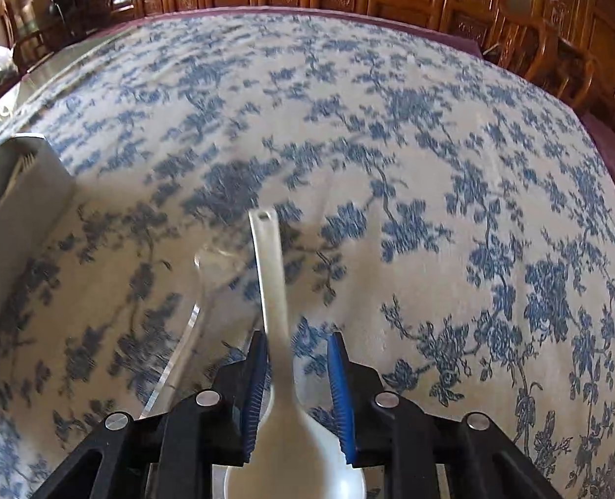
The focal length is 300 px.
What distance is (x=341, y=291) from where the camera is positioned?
0.509 feet

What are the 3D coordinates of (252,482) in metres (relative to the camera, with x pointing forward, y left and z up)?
(0.092, 0.021, -0.092)

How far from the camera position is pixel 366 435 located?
6.6cm

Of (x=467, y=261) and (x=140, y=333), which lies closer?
(x=140, y=333)

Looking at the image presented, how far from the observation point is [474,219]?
0.186 meters

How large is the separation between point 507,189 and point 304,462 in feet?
0.789

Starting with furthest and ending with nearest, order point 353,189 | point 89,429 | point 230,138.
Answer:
point 230,138 > point 353,189 > point 89,429

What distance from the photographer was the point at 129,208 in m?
0.183

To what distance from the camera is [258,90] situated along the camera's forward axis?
0.265 m

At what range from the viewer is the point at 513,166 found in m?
0.225

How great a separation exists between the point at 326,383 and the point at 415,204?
0.126 m

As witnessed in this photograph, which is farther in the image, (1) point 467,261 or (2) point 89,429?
(1) point 467,261

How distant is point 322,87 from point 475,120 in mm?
162

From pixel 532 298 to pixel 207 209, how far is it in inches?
8.58

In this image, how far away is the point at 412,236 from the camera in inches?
6.94

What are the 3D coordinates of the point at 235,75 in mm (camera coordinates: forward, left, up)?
(287, 77, 194)

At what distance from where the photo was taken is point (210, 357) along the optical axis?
5.28 inches

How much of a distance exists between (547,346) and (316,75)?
31.9 centimetres

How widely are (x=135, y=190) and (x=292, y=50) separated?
0.277 m

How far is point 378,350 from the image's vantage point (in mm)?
139

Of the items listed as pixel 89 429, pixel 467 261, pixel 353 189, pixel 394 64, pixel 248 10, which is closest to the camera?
pixel 89 429

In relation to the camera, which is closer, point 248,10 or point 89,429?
point 89,429

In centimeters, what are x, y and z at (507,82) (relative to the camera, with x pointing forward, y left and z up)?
(35.3, -32.4, 27.6)
